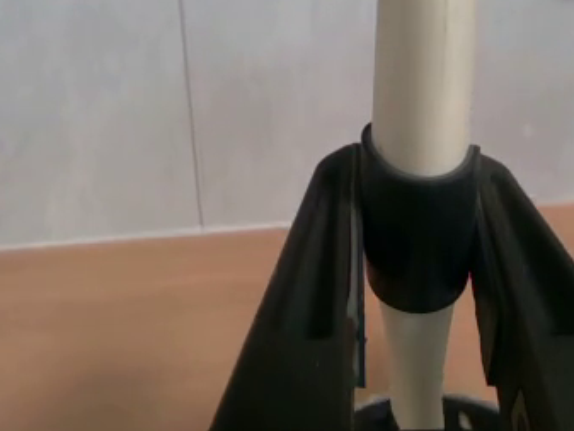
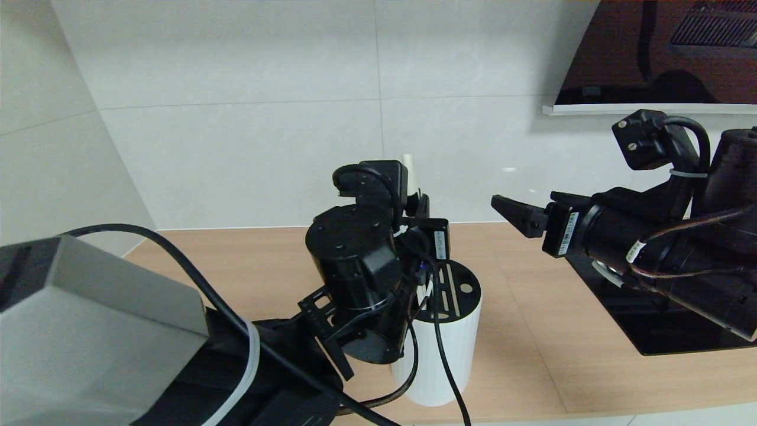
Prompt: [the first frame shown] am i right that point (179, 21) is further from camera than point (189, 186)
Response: No.

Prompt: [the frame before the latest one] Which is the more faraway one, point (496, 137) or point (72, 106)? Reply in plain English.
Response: That would be point (496, 137).

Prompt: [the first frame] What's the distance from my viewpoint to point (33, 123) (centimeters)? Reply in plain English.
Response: Approximately 67.5 cm.

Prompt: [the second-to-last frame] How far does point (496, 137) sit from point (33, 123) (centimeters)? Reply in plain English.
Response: Just about 61.1 cm.

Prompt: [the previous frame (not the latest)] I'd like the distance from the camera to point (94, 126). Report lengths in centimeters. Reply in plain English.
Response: I'd estimate 68.7 cm.

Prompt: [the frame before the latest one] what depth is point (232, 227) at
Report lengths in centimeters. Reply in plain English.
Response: 72.3 cm, roughly.

